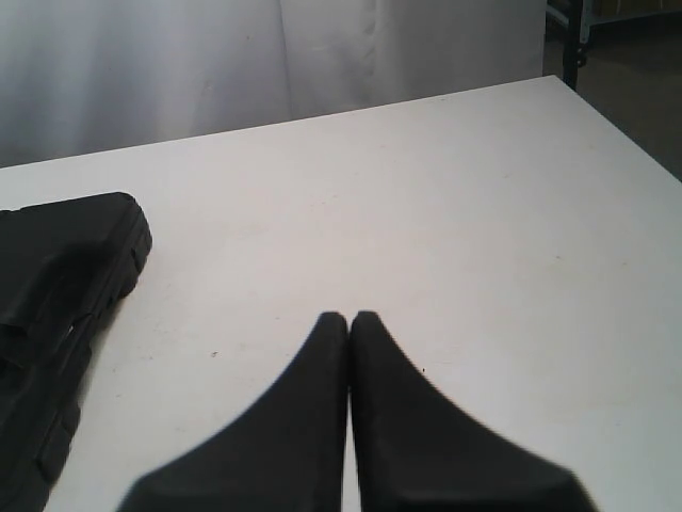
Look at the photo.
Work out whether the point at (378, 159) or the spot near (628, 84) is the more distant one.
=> The spot near (628, 84).
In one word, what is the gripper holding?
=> Nothing
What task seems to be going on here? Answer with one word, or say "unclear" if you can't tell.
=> Unclear
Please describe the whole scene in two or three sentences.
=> A mostly bare white tabletop fills the view, with a black, hard-looking object with rounded edges partly visible at the left. Dark gripper fingers come up from the bottom edge, and a grey sheet-like surface stands behind the table. A darker area with part of a black frame shows in the top right corner.
